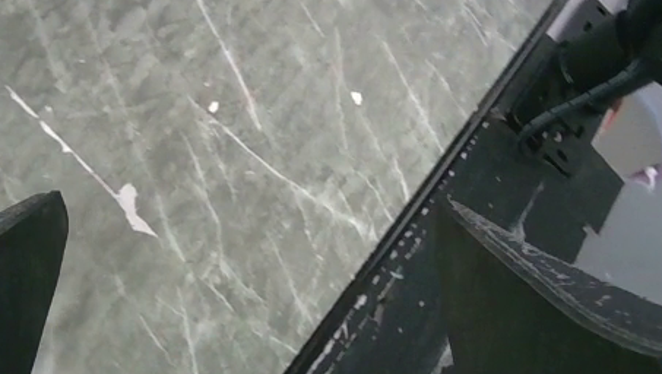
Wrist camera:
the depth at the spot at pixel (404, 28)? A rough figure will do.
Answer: About 19 inches
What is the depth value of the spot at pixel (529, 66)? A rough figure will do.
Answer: About 21 inches
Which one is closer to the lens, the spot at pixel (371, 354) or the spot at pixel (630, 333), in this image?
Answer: The spot at pixel (630, 333)
